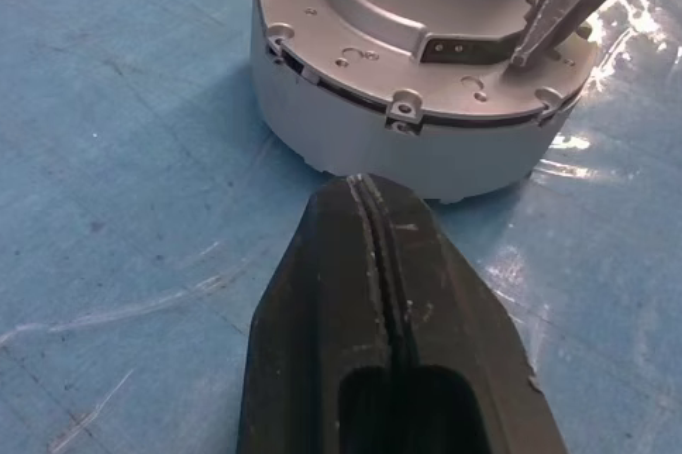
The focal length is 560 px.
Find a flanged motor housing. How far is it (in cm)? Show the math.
Pixel: (386, 78)
Edge pixels: (254, 16), (577, 99)
Size in pixels = √((577 - 254)² + (99 - 16)²) = 333 px
Actual size ≈ 8.0 cm
Depth = focal length × actual size / size in pixels = 560 × 8.0 / 333 = 13.5 cm
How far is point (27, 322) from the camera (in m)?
0.111
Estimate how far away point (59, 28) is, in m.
0.186
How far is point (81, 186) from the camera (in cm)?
13.7
